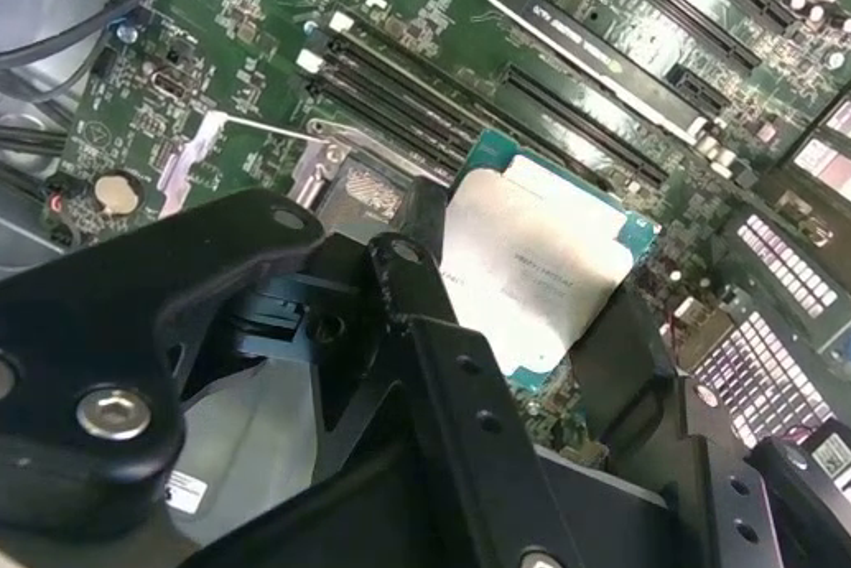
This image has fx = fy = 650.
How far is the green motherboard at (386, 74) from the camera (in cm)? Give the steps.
Actual size ≈ 31.7 cm
Edge pixels: (109, 45), (813, 121)
Size in the image = sqrt((813 - 109)^2 + (121 - 45)^2) = 708 px
Distance = focal length * actual size / size in the image = 650 * 31.7 / 708 = 29.1 cm
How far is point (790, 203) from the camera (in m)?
0.27
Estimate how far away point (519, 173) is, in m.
0.13
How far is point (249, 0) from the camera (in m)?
0.27
